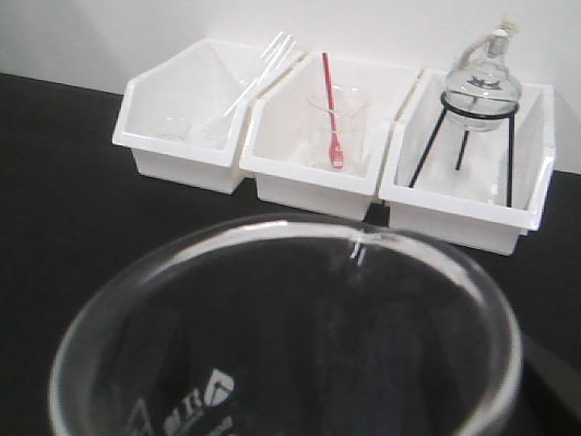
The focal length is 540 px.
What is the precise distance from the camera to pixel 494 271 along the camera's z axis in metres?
0.533

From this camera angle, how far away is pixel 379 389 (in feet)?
0.382

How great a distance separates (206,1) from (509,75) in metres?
0.428

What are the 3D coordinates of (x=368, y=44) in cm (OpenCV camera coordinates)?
(10.2, -22.9, 70.3)

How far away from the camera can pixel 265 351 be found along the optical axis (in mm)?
120

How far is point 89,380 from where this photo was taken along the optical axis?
9.4 cm

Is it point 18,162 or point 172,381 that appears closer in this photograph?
point 172,381

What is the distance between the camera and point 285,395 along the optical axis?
12.2cm

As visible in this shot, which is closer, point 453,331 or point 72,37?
point 453,331

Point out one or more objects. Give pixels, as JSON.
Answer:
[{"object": "clear glass beaker", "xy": [287, 356]}]

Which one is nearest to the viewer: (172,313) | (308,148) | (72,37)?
(172,313)

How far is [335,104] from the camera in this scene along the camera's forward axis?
0.694 meters

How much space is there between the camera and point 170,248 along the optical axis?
117mm

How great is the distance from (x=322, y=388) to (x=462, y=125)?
1.590ft

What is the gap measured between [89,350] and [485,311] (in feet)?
0.234

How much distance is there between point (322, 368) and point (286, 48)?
67.3cm

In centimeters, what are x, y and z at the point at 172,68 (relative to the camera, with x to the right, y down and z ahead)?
(-15.2, -19.3, 69.7)

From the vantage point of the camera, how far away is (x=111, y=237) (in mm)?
579
